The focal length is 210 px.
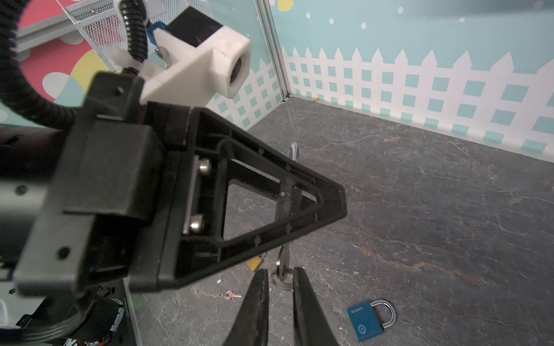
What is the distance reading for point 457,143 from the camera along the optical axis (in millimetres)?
450

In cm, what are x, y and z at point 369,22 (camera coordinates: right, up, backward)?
(22.5, 34.4, -49.2)

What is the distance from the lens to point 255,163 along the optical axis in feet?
0.33

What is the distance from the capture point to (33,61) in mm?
435

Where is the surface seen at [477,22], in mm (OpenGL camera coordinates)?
(361, 255, -361)

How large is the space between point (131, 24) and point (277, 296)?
1.249 feet

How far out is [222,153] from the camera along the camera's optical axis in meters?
0.09

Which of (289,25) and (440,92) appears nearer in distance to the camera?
(440,92)

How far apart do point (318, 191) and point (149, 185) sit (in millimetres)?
70

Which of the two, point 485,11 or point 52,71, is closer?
point 485,11

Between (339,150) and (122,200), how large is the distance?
1.745 ft

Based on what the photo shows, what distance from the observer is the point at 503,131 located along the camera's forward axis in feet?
1.41

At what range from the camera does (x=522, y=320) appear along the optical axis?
0.860 ft

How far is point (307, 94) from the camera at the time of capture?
0.81 metres

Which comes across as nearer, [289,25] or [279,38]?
[289,25]

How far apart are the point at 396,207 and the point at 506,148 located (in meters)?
0.28

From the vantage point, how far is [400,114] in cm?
57.7

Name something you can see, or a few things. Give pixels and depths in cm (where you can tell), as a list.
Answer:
- small brass padlock (255, 263)
- blue padlock (371, 321): 29.6 cm
- spare key (230, 296): 39.0 cm
- dark padlock (286, 196): 10.6 cm
